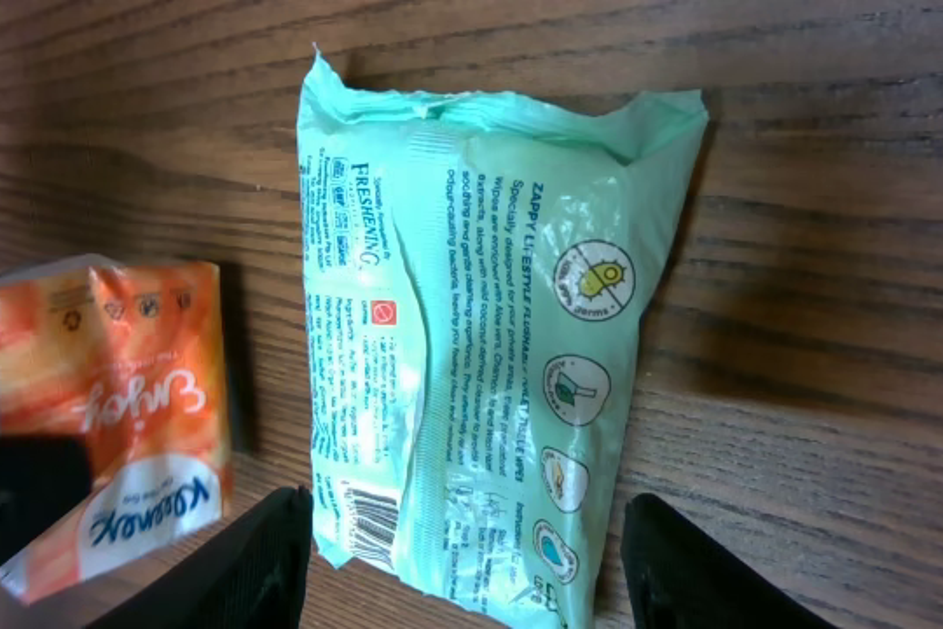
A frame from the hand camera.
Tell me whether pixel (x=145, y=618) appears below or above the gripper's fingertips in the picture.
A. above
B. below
B
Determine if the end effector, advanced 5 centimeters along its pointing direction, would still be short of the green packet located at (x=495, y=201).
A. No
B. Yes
A
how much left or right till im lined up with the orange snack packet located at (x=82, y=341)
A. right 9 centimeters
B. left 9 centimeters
B
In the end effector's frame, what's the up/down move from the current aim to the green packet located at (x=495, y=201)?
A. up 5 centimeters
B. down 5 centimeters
A
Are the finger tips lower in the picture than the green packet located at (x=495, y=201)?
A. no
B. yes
B
